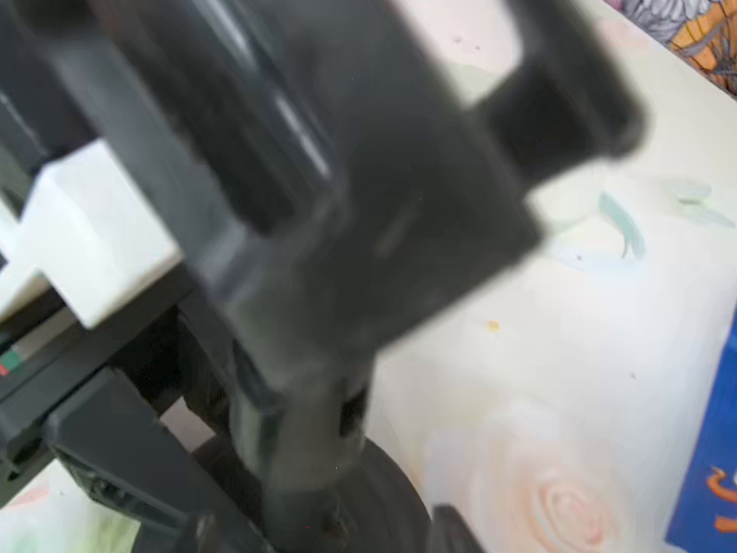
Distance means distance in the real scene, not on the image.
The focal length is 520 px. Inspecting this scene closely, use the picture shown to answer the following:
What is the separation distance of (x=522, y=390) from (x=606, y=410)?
3.9cm

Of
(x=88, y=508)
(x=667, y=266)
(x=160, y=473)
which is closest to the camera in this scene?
(x=160, y=473)

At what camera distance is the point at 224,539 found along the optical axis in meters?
0.13

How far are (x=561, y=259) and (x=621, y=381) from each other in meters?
0.07

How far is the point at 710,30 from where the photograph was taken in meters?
0.51

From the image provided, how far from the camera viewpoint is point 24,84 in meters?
0.07

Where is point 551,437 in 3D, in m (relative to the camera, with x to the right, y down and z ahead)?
(0.080, 0.066, 0.248)

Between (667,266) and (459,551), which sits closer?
(459,551)

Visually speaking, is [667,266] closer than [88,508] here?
No

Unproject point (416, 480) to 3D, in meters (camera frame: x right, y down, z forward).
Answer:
(0.018, 0.078, 0.227)

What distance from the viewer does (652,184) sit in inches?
14.93

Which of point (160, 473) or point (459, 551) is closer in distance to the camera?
point (459, 551)

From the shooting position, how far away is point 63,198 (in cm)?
7.2

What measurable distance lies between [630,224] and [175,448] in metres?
0.31

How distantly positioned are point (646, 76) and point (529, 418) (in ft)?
1.19

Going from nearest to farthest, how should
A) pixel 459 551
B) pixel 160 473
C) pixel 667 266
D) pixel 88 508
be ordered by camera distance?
1. pixel 459 551
2. pixel 160 473
3. pixel 88 508
4. pixel 667 266

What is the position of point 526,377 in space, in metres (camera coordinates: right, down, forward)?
(0.074, 0.044, 0.265)

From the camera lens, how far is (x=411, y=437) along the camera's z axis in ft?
0.78

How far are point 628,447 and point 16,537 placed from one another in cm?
25.3

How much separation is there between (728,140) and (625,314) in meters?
0.22

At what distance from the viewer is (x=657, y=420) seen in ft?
0.86

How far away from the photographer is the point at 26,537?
0.19 m

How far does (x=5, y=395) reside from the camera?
120mm
